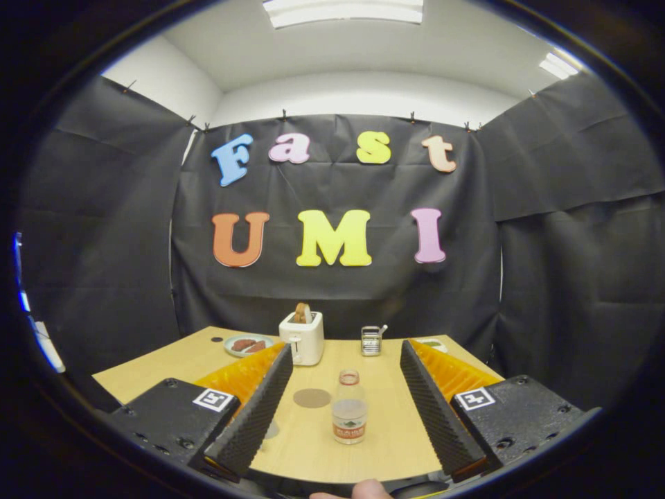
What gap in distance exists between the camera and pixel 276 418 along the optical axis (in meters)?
0.35

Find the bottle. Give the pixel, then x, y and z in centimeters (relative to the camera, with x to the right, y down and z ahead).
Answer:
(349, 409), at (2.1, 27.3, 25.8)

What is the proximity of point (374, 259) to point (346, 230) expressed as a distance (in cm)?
20.7

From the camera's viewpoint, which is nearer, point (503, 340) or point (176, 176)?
point (503, 340)

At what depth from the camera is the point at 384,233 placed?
104.7cm

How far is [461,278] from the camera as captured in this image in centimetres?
97.5

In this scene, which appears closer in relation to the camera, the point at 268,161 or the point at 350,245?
the point at 350,245

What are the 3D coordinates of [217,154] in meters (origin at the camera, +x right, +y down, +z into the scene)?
(-0.763, -0.719, 1.244)

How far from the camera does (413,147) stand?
1.14 meters

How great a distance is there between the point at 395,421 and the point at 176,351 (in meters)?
0.77

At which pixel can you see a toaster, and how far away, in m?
[303, 336], 0.654 m

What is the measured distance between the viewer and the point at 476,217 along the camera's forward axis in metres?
1.01

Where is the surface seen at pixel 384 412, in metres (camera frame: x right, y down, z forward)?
(0.109, 0.418, 0.374)

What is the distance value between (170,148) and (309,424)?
169.7cm

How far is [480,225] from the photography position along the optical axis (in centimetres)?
99.6

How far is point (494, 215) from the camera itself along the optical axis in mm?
995

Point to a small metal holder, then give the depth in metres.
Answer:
(371, 340), 0.736 metres

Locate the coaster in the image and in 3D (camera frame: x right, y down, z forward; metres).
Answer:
(311, 398), at (-0.059, 0.419, 0.446)

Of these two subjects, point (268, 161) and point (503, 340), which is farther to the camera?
point (268, 161)

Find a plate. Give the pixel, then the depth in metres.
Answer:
(247, 345), 0.758 metres

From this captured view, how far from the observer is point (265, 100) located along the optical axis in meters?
1.40

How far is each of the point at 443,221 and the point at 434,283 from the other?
1.152 feet

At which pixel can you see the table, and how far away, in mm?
(173, 364), 511 mm
